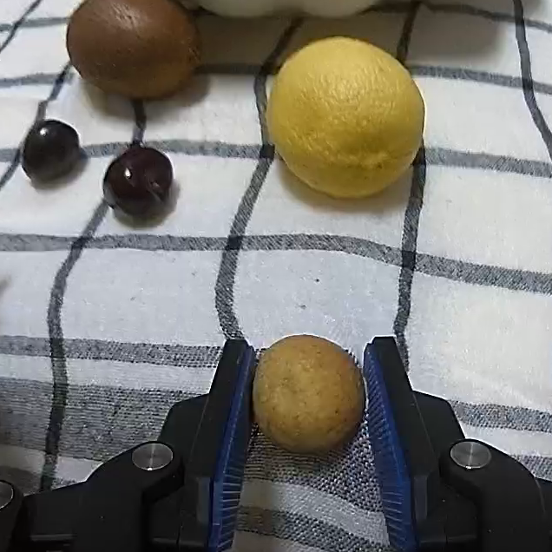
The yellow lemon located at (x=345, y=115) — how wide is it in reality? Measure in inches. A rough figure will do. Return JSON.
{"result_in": 2}
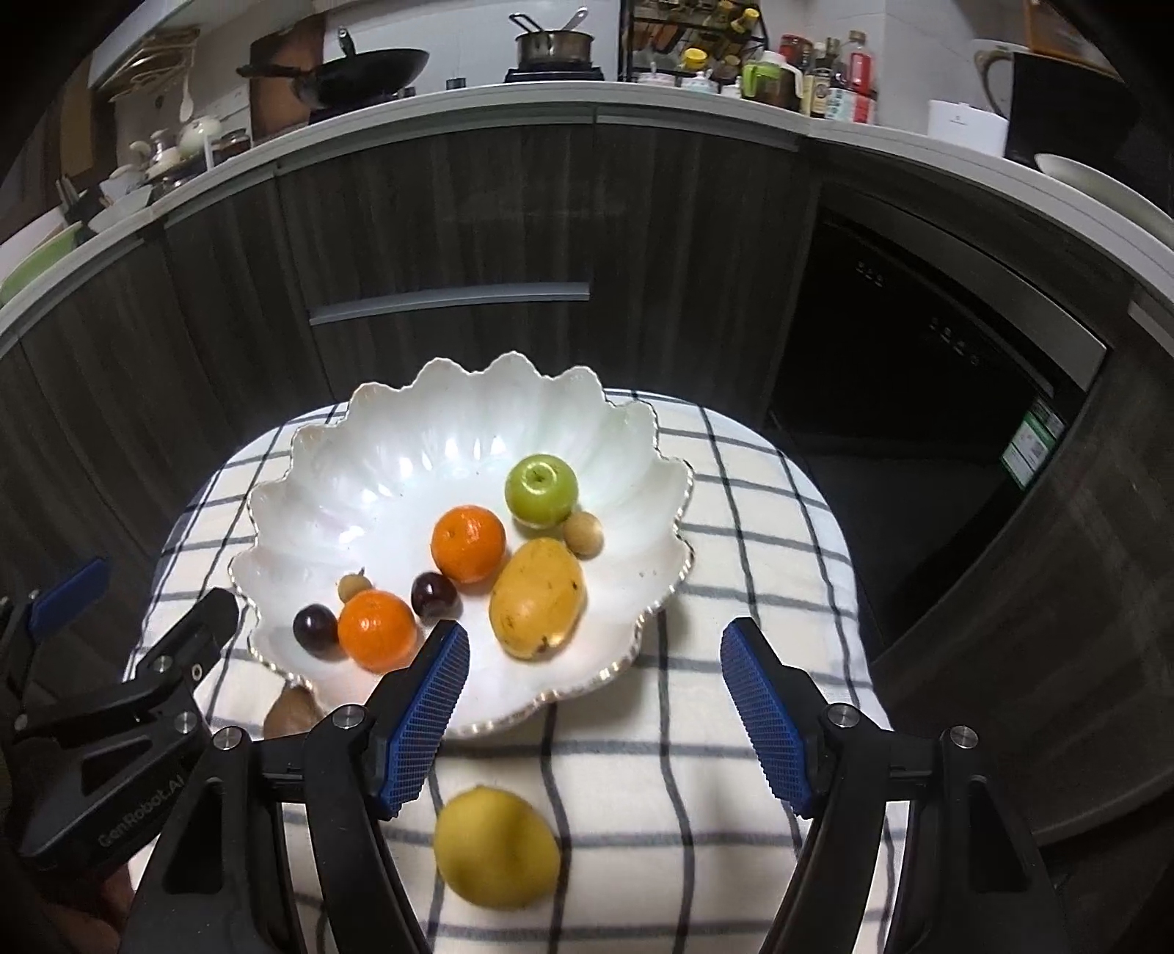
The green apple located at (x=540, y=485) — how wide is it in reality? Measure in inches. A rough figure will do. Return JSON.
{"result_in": 2}
